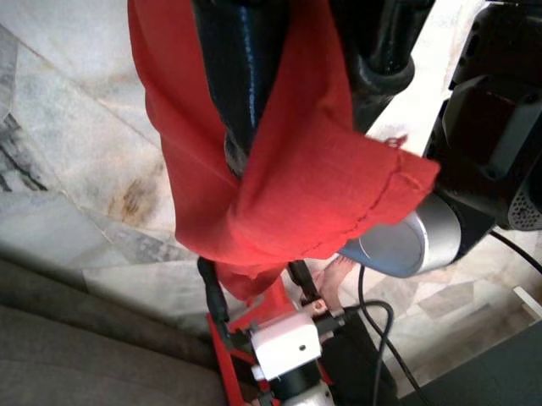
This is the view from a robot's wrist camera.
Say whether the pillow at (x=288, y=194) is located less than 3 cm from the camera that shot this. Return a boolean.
False
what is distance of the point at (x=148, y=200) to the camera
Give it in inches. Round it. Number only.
38
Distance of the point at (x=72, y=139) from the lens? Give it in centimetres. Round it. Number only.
81
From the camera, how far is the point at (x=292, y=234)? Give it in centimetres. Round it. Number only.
8
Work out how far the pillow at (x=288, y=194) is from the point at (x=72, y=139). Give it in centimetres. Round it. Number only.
90
